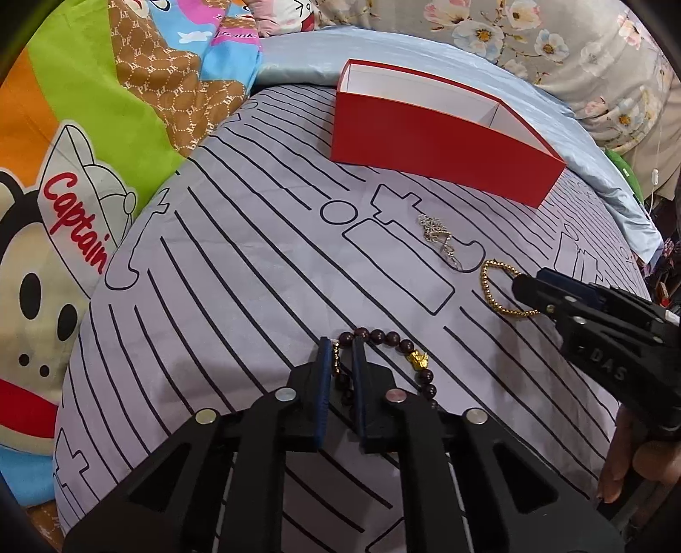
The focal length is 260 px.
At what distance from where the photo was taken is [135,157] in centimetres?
15.4

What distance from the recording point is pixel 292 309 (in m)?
0.14

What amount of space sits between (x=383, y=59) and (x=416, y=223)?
43.5 cm

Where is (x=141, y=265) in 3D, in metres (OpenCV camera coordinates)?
(-0.133, -0.008, 0.137)

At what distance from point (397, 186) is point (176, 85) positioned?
12.65 inches

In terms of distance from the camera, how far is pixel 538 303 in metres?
0.13

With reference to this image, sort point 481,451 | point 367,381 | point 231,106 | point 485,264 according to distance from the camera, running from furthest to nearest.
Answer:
point 231,106 → point 485,264 → point 367,381 → point 481,451

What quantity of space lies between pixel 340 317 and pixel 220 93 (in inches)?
13.80

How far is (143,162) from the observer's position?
6.49 inches

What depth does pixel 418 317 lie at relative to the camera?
0.14 m

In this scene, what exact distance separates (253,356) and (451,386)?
10.5 centimetres

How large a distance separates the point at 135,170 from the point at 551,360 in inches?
13.80

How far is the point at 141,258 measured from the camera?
0.459 feet

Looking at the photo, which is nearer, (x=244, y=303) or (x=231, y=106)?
(x=244, y=303)

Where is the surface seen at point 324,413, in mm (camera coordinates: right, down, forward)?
(-5, 44, 76)

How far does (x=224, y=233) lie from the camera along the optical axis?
15.7 centimetres

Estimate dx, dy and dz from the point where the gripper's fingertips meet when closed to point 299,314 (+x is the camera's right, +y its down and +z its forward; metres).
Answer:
(-0.021, -0.015, 0.005)

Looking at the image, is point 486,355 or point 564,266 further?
point 564,266

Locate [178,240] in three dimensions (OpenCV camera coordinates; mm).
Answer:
(-108, -24, 150)

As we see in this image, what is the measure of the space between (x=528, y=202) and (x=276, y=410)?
0.29 m

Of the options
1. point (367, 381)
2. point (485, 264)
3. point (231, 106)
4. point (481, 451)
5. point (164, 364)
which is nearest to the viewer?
point (481, 451)

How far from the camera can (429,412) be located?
68 mm

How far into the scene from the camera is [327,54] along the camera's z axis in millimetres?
357

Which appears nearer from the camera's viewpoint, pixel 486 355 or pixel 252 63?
pixel 486 355

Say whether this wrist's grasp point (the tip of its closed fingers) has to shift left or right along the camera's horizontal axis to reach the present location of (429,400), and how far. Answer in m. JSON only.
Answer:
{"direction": "right", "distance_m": 0.046}

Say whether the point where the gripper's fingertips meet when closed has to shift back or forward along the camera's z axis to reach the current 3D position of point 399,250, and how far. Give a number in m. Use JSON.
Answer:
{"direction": "forward", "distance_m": 0.035}

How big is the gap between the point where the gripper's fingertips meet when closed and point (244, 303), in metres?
0.06
